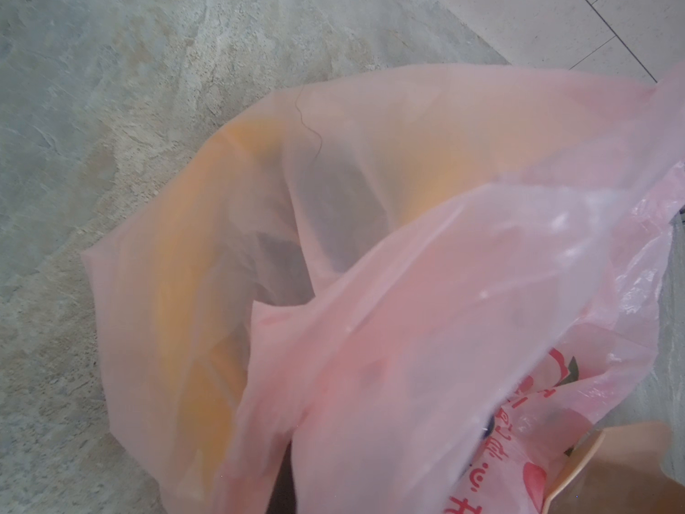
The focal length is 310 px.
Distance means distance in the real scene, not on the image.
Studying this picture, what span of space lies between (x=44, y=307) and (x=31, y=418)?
4.2cm

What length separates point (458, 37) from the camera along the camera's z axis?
37.5 centimetres

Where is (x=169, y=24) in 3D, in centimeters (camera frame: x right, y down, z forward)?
(-10.6, -13.2, 18.2)

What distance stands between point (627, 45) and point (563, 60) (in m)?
0.07

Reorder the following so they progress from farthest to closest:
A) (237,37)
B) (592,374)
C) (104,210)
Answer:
(592,374) → (237,37) → (104,210)

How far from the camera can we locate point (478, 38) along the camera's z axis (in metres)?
0.40

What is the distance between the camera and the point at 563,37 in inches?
17.81

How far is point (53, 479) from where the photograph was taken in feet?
0.34

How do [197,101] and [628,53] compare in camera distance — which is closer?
[197,101]

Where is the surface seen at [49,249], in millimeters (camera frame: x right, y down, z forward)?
(-131, -3, 121)

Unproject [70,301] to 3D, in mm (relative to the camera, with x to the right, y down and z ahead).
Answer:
(-122, 18, 121)

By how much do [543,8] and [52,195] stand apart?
538 mm

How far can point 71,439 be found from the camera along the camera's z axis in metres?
0.11

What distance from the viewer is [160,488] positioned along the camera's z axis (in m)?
0.12

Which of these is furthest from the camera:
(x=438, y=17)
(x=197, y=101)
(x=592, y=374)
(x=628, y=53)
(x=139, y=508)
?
(x=628, y=53)

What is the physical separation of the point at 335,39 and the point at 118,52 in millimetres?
164

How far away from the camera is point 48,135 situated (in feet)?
0.43

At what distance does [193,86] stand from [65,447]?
0.18m

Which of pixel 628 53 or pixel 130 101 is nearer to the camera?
pixel 130 101

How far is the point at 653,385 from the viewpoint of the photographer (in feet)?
1.37

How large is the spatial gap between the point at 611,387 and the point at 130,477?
0.971ft

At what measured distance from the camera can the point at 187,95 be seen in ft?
0.58

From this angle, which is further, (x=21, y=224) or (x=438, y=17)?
(x=438, y=17)
